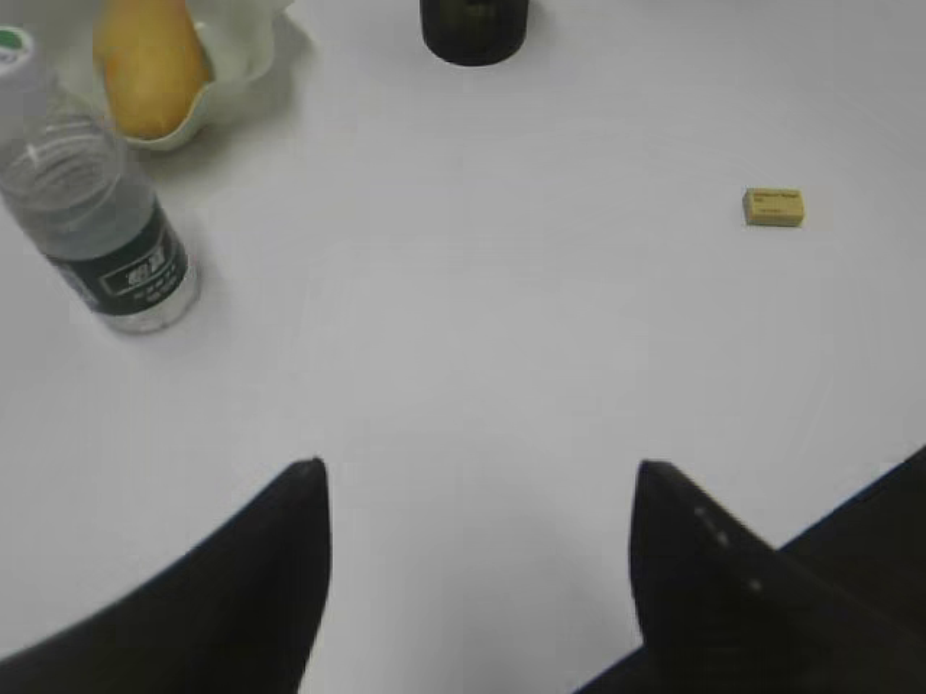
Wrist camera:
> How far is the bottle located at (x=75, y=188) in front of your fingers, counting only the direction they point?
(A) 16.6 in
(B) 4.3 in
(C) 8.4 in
C
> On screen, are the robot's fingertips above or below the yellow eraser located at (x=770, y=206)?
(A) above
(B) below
B
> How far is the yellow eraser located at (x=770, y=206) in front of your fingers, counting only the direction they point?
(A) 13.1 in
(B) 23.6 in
A
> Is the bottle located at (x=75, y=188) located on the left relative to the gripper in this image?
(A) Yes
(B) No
A
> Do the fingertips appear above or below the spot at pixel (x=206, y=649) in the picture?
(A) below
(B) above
B
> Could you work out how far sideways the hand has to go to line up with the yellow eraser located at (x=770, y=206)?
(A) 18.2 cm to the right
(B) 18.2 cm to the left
A
